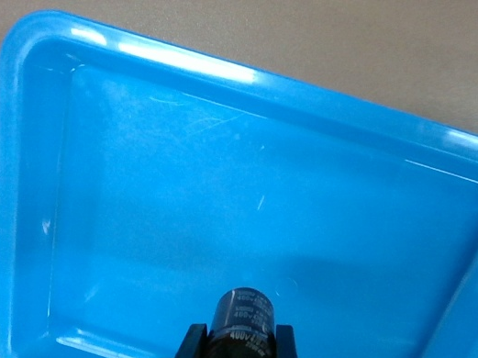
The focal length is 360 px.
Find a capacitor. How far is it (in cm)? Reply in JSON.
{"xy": [239, 342], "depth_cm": 13.3}
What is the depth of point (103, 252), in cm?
26.0
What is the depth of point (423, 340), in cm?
26.3
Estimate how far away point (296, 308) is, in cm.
26.3
